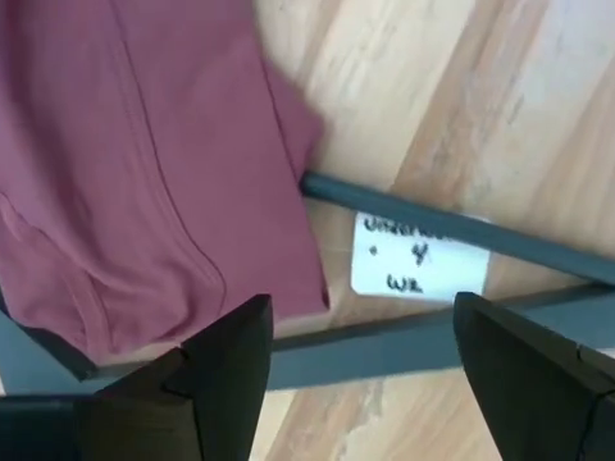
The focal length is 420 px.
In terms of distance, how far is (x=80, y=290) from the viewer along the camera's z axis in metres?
0.20

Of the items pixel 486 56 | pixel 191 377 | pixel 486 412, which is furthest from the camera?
pixel 486 56

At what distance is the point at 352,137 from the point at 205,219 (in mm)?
70

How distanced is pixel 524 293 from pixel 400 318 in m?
0.05

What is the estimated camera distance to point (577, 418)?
60 millimetres

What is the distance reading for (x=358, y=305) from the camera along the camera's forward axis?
0.18 meters

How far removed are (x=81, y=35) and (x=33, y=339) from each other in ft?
0.49

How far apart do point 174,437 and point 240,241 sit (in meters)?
0.12

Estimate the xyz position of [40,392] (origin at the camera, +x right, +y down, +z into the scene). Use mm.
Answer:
(-144, 87, 226)

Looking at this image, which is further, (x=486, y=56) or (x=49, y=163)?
(x=49, y=163)

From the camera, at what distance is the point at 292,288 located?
17.3cm

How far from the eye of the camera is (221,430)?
0.228 ft

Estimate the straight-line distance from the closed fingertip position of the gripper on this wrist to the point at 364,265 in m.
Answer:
0.06

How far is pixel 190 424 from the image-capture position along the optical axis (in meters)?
0.06

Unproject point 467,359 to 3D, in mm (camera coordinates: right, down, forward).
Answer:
(38, 31, 96)

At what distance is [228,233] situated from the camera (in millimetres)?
174

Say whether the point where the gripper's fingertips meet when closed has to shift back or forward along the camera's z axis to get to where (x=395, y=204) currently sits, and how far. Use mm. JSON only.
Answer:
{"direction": "forward", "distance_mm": 45}

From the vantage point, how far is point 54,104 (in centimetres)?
17.8

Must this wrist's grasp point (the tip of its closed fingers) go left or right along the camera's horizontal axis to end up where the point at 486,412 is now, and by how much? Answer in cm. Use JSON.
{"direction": "right", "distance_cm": 2.5}

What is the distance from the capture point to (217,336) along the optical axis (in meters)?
0.08

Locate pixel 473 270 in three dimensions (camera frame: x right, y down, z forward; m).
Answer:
(0.064, 0.016, 0.158)

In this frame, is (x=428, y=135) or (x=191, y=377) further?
(x=428, y=135)

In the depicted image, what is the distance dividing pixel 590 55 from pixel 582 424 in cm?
12.3

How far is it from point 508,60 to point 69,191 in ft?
0.60

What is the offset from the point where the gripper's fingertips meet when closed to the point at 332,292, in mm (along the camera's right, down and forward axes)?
(-3, 6, 68)

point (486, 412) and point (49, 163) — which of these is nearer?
point (486, 412)

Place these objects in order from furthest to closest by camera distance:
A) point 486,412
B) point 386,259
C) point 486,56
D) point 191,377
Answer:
point 386,259, point 486,56, point 486,412, point 191,377
